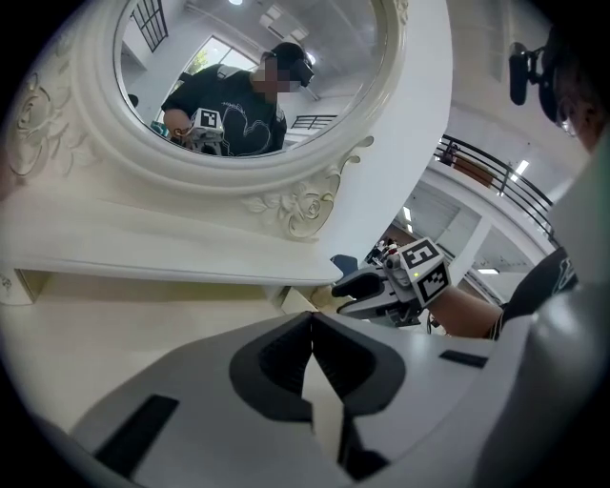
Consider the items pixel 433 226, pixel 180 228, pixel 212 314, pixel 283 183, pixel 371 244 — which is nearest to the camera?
pixel 180 228

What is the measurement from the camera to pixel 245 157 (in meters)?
0.198

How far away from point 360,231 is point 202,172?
0.633 m

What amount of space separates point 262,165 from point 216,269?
0.537 ft

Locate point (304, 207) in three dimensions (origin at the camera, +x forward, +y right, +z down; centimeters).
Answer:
(29.9, -0.6, -7.8)

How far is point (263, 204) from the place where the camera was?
0.257 m

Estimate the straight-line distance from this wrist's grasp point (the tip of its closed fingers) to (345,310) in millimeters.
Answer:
142

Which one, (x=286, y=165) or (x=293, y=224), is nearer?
(x=286, y=165)

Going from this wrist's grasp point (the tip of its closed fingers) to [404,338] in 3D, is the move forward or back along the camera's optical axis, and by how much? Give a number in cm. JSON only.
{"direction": "back", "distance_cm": 5.4}

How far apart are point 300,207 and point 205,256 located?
0.204 m

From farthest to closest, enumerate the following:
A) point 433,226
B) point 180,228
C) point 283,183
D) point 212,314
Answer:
point 433,226 > point 283,183 > point 212,314 > point 180,228

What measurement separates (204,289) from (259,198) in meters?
0.186

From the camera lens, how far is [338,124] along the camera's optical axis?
0.250m

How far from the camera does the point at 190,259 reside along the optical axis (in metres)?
0.138

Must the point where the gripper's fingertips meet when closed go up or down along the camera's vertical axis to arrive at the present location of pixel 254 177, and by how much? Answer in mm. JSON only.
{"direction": "up", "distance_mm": 156}

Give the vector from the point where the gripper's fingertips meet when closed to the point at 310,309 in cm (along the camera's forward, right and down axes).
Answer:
(13.0, -0.3, 6.2)

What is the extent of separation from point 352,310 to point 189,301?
0.852 feet

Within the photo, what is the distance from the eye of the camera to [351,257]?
2.554 feet

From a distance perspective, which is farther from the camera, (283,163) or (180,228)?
(283,163)

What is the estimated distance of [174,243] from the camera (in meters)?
0.139

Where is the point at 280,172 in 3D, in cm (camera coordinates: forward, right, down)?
(22.2, -4.4, -11.9)

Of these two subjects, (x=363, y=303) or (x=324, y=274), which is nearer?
(x=363, y=303)

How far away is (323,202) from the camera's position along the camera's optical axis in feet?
1.120

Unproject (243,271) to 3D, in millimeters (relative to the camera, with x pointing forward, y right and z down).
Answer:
(180, -84, 36)

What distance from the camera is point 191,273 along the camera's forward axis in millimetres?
127

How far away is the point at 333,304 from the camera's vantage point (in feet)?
1.087

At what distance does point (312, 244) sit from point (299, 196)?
16.1cm
